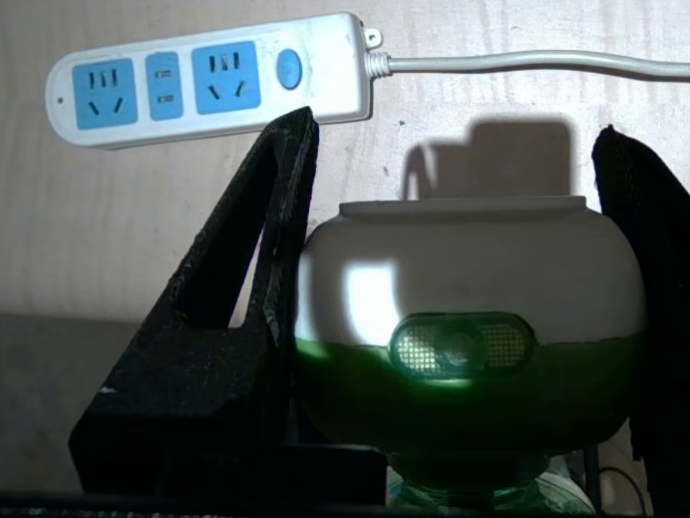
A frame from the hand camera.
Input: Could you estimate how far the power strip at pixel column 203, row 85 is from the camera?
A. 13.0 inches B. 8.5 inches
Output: A
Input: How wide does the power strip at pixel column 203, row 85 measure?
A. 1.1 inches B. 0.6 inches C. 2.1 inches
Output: C
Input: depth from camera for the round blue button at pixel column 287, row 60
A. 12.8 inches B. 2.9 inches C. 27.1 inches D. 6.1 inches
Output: A
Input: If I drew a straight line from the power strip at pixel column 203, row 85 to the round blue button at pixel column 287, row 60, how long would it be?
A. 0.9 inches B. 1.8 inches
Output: B
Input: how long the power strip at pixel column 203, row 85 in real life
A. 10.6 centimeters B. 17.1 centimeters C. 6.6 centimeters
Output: B
